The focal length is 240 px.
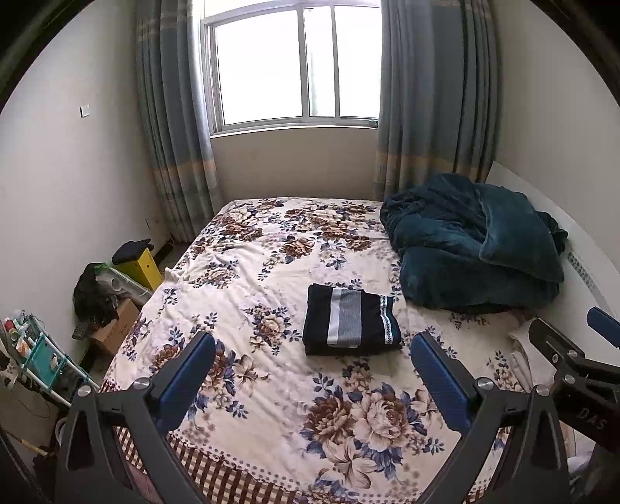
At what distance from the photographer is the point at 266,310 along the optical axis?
0.868m

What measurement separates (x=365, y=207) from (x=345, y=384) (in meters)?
1.128

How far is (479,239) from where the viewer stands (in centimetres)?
78.6

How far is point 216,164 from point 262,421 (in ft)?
6.011

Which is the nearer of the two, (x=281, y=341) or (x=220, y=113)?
(x=281, y=341)

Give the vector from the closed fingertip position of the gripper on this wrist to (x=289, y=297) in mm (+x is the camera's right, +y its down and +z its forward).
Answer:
(-99, 113, 790)

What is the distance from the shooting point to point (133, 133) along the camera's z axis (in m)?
1.340

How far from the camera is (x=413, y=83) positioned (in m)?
1.153

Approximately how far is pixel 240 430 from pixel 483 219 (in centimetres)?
116.6

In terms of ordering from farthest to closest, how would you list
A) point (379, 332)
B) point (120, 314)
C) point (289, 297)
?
point (120, 314), point (289, 297), point (379, 332)

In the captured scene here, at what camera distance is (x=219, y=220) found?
1.467m

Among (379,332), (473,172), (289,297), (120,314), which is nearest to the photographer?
(379,332)

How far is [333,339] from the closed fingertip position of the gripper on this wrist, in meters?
0.604

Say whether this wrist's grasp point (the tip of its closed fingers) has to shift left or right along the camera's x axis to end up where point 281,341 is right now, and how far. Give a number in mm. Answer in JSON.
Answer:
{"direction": "left", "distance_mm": 110}

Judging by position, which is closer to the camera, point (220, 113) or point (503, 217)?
point (503, 217)

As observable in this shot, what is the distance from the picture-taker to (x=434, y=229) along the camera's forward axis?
34.98 inches

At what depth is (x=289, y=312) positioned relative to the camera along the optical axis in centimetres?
85.9

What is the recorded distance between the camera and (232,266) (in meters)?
1.081

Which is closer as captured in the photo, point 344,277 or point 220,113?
point 344,277

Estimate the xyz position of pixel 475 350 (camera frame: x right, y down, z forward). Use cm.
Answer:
(58.9, 33.2, 67.8)

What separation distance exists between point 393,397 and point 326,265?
0.636 m

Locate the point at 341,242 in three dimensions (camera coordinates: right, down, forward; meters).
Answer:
(0.135, -0.091, 1.203)

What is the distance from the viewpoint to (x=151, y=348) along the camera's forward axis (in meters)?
0.708

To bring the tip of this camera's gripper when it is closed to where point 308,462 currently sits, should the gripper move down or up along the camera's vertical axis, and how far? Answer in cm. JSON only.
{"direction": "down", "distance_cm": 48.8}

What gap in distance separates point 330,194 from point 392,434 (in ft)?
5.404

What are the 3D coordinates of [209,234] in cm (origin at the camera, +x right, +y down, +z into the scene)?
(-63.9, -15.6, 134.3)

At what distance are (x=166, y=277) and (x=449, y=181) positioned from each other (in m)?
1.513
